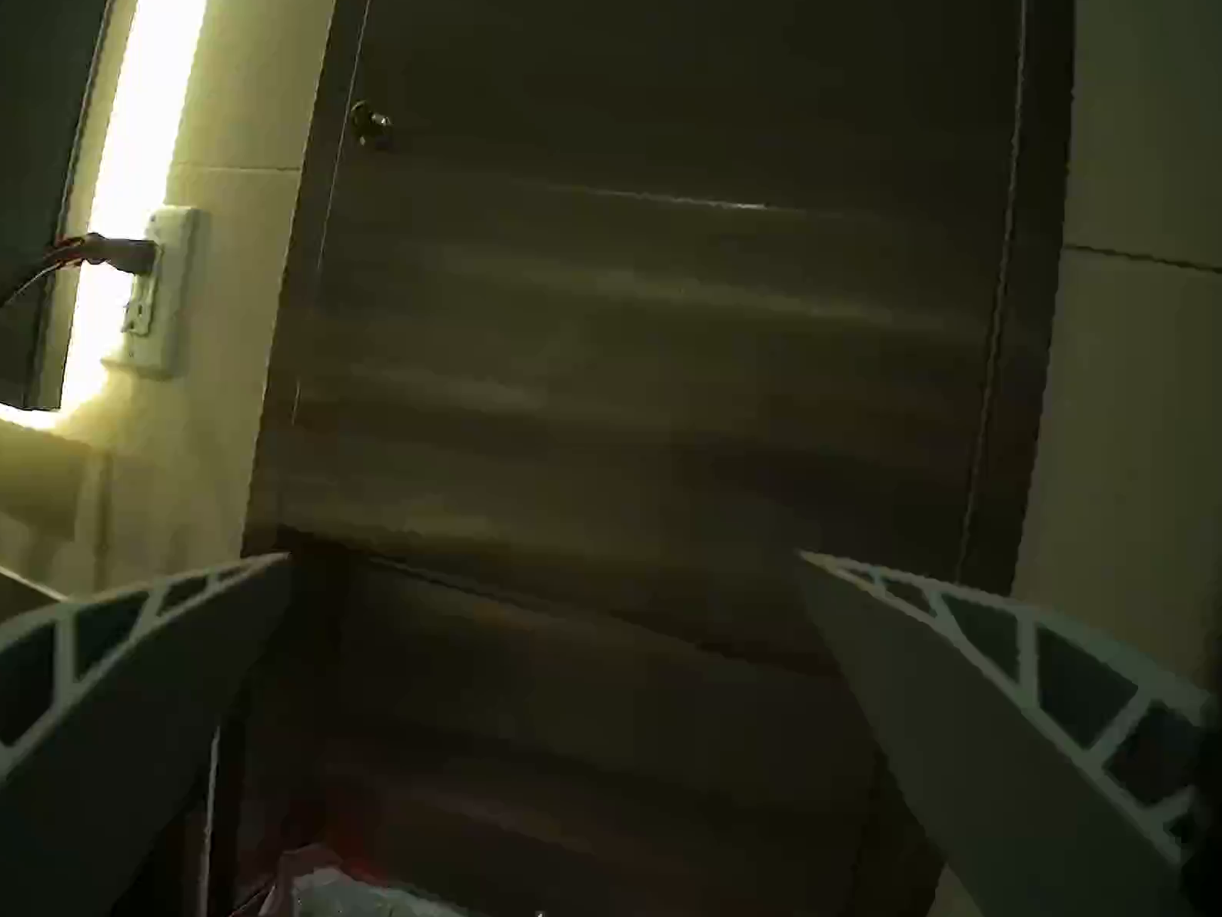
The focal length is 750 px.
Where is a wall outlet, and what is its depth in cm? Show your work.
Location: (146, 345)
Opposite edges: (137, 371), (164, 207)
Size in pixels = √((164 - 137)² + (371 - 207)²) = 166 px
Physical size ≈ 11.6 cm
Distance = focal length · physical size / size in pixels = 750 · 11.6 / 166 = 52.4 cm
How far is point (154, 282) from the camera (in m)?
0.50
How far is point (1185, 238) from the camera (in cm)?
33.0
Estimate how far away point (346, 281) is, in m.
0.46
